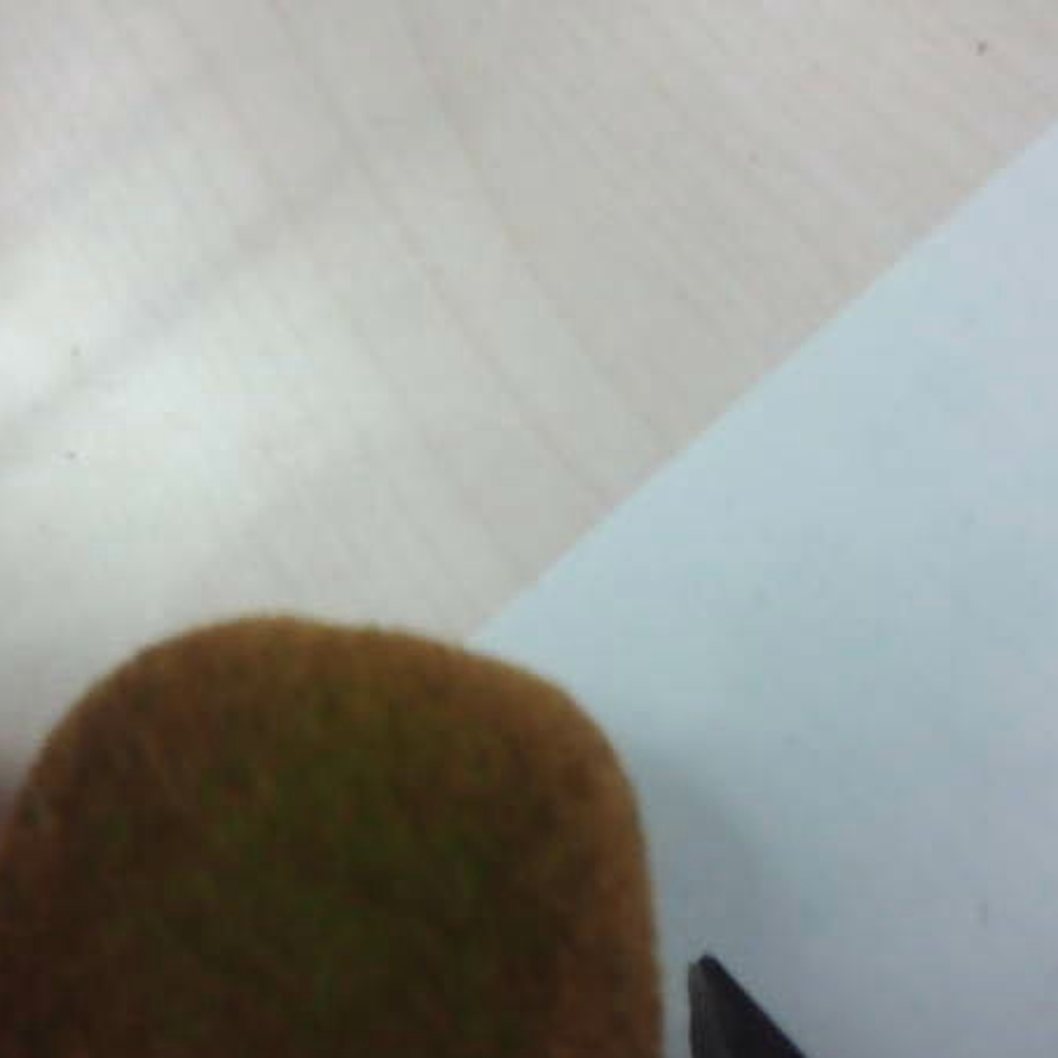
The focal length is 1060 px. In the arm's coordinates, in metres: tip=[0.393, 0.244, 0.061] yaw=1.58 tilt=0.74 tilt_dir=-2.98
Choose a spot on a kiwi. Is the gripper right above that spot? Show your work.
Kiwi: at (319, 871)
Going straight down, the gripper lands at: (340, 972)
Gap right in the picture ≈ 0.004 m
Gap up in the picture ≈ 0.011 m
Picture right, in the arm's axes = (cos(yaw), sin(yaw)) = (cos(1.58), sin(1.58)) = (-0.009, 1.000)
Picture up, in the arm's axes = (-sin(yaw), cos(yaw)) = (-1.000, -0.009)
Move = gap right × picture right + gap up × picture up = 0.004 × (-0.009, 1.000) + 0.011 × (-1.000, -0.009) = (-0.011, 0.004) m
Goal = tip + move = (0.393, 0.244) + (-0.011, 0.004) = (0.382, 0.248) m
Length of the move = √((-0.011)² + 0.004²) = 0.012 m
Lined up (within 0.02 m)? 0.012 < 0.02, so yes
